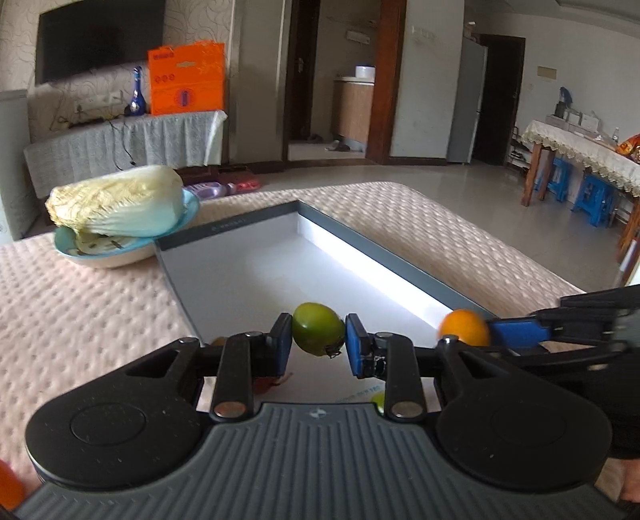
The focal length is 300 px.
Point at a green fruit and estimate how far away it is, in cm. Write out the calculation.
Pixel: (316, 327)
Edge pixels: (317, 356), (319, 303)
Size in pixels = sqrt((319 - 317)**2 + (356 - 303)**2) = 53 px
True size ~ 2.6 cm
Distance = focal length * true size / size in pixels = 300 * 2.6 / 53 = 14.7 cm
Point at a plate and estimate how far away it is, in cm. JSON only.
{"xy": [92, 257], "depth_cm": 25.0}
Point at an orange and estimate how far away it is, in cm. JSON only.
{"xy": [463, 324], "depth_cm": 15.9}
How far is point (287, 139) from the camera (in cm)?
211.3
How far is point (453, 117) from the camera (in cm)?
273.7
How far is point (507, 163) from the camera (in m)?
3.491
